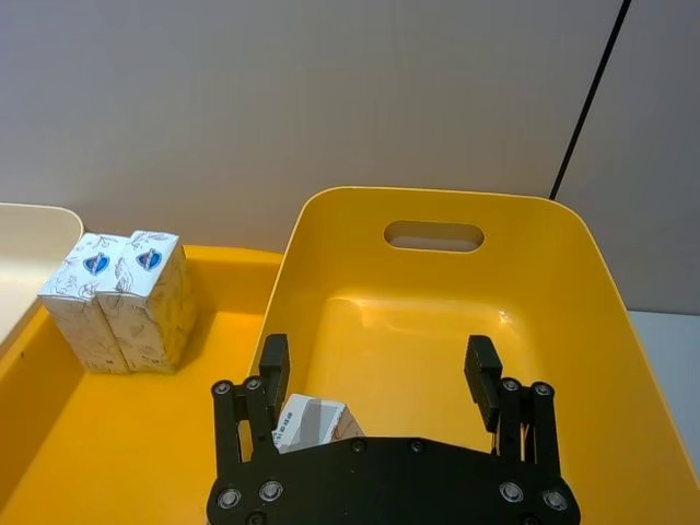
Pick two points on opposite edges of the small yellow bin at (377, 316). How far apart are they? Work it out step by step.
Physical size ~ 22.6 cm
Opposite edges: (288, 248), (663, 400)
Size in the image = sqrt((663 - 288)**2 + (400 - 248)**2) = 405 px
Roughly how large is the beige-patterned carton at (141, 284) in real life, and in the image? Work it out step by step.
Physical size ~ 10.8 cm
Opposite edges: (131, 235), (161, 371)
Size in the image = sqrt((161 - 131)**2 + (371 - 235)**2) = 139 px
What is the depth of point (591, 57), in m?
0.247
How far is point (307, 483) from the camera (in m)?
0.110
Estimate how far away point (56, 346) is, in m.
0.310
